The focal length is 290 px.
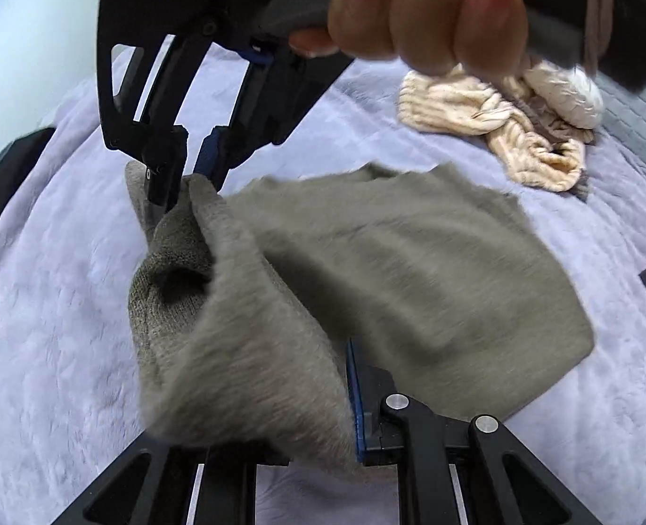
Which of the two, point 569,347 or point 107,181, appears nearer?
point 569,347

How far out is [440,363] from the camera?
0.631 ft

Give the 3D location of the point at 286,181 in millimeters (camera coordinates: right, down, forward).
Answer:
(-40, -87, 305)

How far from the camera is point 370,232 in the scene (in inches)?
9.88

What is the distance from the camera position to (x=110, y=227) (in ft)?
0.820

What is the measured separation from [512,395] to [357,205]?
224 millimetres

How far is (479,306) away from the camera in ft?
0.707

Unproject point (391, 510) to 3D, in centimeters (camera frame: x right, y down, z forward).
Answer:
(4.2, 15.1, 12.7)

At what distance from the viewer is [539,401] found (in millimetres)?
171

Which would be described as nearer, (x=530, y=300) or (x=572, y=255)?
(x=530, y=300)

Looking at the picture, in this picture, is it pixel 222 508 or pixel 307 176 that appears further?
pixel 307 176

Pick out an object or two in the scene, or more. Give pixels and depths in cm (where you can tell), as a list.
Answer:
- lilac bed cover [42,325]
- olive-brown knitted sweater [418,279]: 22.5 cm

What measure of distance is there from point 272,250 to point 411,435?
0.636 ft

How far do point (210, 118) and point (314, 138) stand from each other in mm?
188

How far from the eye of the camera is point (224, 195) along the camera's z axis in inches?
11.40

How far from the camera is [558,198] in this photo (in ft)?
1.198

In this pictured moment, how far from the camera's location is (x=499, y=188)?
0.348 m

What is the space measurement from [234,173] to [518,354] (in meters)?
0.341
